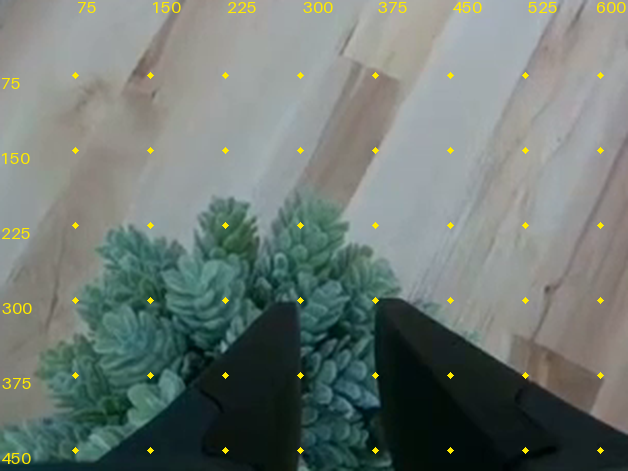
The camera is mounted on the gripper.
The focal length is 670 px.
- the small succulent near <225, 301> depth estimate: 17.8 cm
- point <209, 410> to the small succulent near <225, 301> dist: 11.1 cm
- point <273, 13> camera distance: 34.1 cm
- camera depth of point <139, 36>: 34.4 cm
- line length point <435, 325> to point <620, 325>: 23.1 cm
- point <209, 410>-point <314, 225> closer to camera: point <209, 410>
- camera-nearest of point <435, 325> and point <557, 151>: point <435, 325>
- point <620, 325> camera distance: 29.6 cm
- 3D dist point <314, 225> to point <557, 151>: 16.8 cm
